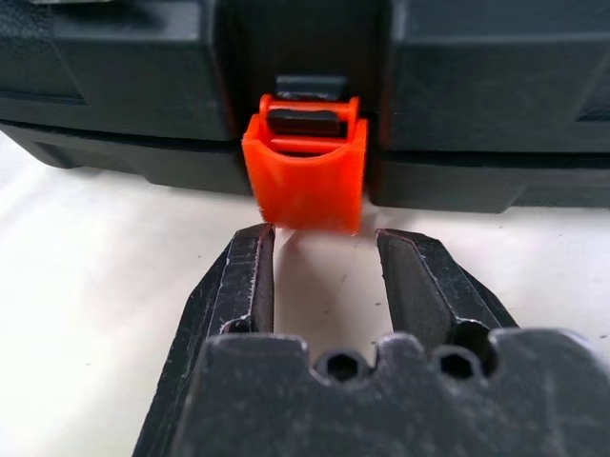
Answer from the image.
**What's the camera's distance to the surface at (434, 86), in inches?**
Approximately 2.6 inches

**What's the camera's distance to the orange latch located at (305, 171), in inches?**
Approximately 3.3 inches

**What's the camera's distance to the surface at (254, 137), in inches?**
Approximately 3.2 inches

**What's the camera's distance to the surface at (78, 218), in inches?**
Approximately 5.0 inches

